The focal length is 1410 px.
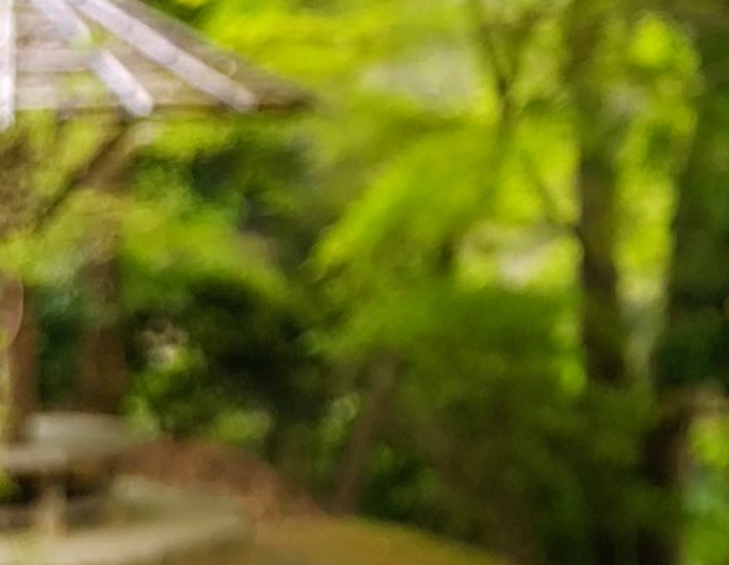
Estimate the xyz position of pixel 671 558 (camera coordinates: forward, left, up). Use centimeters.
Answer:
(774, -170, -154)

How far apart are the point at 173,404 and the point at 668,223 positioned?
3184 millimetres

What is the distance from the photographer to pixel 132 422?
8.79 metres

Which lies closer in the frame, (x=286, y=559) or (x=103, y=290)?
(x=286, y=559)

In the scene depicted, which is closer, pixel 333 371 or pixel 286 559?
pixel 286 559

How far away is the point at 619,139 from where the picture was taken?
737cm

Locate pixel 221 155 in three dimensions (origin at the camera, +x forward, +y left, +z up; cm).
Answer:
(930, 90, 81)

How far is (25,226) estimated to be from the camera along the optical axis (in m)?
4.62

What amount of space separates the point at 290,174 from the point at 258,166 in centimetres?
24

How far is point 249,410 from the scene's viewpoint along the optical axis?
8.77 metres

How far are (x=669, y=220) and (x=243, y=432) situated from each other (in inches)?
118

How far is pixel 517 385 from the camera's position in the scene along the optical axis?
7.22 m

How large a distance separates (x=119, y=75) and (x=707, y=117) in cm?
298

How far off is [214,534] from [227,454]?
2.35 metres

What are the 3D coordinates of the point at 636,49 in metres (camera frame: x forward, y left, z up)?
(7.53, -1.46, 1.27)

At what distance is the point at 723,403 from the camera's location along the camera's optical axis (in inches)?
284

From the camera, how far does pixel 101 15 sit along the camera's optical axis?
6123 mm

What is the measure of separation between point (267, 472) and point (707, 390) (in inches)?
109

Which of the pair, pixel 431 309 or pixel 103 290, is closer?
pixel 431 309

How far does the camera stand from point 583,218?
7.78m

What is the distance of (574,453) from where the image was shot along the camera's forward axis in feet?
23.9
